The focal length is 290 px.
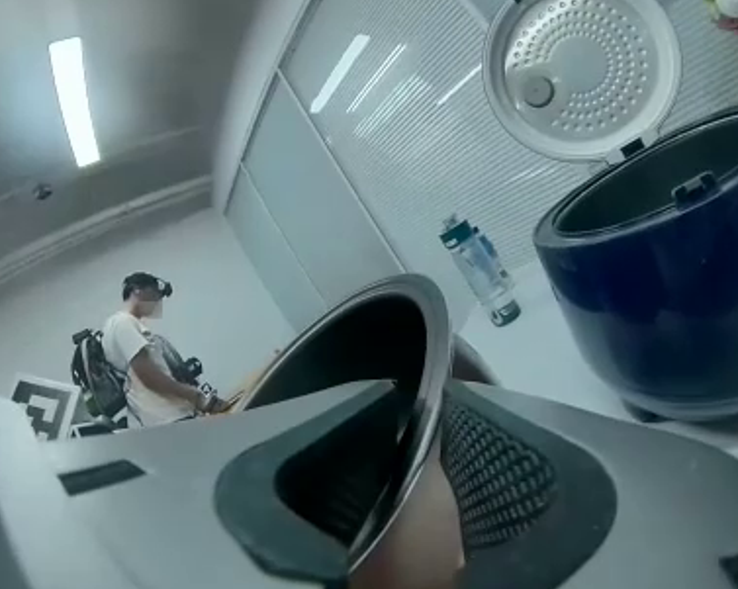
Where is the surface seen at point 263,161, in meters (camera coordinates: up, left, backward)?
(1.024, 0.872, -2.177)

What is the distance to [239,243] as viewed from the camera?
335.8 cm

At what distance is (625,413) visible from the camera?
237 mm

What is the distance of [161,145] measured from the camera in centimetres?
259.0

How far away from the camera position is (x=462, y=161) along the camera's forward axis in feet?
3.623

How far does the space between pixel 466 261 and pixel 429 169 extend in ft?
2.698

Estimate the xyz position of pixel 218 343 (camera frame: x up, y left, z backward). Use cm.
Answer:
(-54.6, 158.7, -307.9)

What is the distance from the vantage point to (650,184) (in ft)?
0.788

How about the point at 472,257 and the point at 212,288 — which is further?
the point at 212,288

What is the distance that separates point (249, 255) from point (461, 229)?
317.1 cm

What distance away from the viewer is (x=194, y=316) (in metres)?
3.026

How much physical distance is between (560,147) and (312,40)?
1642 mm

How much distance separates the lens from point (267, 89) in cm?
169.1

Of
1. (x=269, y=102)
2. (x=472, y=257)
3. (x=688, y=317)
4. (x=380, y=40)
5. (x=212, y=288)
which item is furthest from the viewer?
(x=212, y=288)

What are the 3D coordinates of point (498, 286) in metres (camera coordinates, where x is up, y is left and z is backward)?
(0.010, -0.272, -0.590)

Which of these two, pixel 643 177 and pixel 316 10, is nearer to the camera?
pixel 643 177

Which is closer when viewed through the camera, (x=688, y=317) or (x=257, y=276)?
(x=688, y=317)

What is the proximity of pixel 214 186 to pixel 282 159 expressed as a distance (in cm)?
160.9

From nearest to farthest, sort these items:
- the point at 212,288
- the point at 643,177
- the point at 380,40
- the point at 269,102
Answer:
1. the point at 643,177
2. the point at 380,40
3. the point at 269,102
4. the point at 212,288

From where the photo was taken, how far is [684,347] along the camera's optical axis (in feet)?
0.425

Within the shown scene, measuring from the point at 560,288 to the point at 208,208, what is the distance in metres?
3.842

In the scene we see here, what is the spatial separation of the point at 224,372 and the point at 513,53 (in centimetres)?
344.1

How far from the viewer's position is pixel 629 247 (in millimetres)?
134
